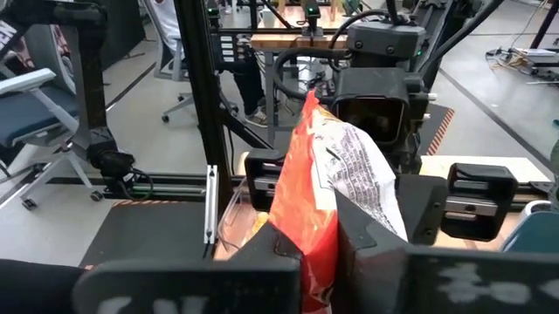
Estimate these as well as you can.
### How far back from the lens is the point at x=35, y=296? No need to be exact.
58 cm.

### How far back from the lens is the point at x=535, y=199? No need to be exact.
60 cm.

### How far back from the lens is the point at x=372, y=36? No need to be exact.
23 cm.

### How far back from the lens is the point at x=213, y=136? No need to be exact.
53 cm.

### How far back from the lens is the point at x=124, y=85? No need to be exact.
309 cm.

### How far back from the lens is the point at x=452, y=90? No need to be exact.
288 cm.

